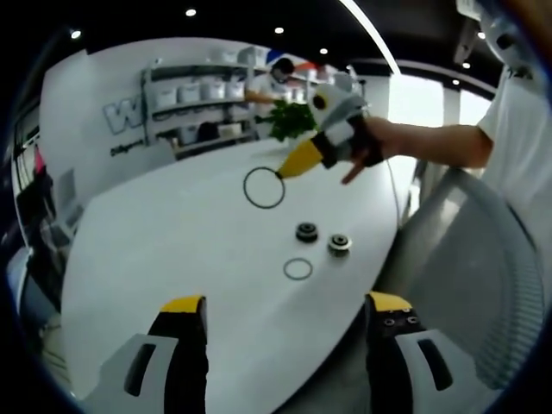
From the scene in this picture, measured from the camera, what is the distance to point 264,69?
7.062ft

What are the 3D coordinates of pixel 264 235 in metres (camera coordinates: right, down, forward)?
(-0.034, 0.045, 0.350)

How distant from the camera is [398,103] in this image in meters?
3.477

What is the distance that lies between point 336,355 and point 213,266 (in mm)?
228

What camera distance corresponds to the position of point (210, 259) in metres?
0.293

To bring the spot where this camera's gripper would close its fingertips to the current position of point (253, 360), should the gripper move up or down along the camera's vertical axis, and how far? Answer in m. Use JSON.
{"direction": "down", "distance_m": 0.104}

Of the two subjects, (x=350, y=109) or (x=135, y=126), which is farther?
(x=135, y=126)

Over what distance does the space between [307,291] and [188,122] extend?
282.2 cm

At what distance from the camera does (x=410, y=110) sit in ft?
10.902

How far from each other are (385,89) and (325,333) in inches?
218.59

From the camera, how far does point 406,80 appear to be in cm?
300.2

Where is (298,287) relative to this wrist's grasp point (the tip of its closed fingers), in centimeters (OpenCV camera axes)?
(2.0, 4.9, 12.7)

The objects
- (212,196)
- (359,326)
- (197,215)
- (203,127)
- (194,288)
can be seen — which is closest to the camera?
(359,326)

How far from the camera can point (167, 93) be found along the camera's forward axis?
142.3 cm

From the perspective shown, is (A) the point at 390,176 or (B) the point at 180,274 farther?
(A) the point at 390,176

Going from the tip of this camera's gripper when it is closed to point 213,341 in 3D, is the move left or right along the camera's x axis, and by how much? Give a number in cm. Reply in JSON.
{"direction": "left", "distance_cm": 8.5}

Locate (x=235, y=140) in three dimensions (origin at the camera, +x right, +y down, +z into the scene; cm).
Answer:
(-75.2, -117.1, 277.1)

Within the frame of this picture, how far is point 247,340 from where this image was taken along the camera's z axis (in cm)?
17.3

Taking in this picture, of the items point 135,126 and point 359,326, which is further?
point 135,126

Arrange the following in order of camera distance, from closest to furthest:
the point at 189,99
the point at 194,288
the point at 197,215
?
the point at 194,288 → the point at 197,215 → the point at 189,99

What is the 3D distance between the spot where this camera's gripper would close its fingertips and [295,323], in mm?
110

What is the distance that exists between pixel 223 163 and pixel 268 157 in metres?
0.226

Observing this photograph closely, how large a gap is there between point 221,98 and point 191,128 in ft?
1.806

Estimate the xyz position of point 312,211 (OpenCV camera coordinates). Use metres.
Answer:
(0.072, 0.000, 0.424)

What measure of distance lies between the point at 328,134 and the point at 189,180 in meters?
0.638

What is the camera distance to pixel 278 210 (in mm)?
435

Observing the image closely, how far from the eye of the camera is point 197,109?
221.5 centimetres
